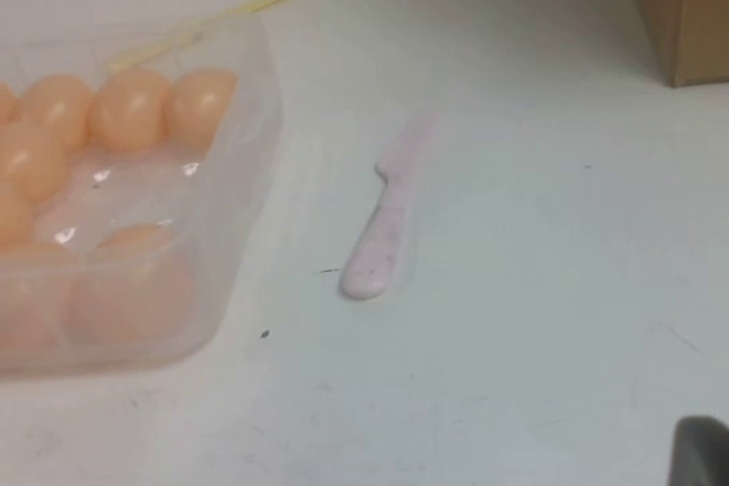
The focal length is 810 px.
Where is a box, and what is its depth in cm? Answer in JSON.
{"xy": [713, 36], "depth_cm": 42.9}
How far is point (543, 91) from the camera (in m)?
0.473
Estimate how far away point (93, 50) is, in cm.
47.6
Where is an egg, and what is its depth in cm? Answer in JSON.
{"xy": [126, 111], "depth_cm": 45.2}
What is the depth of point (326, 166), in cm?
44.6
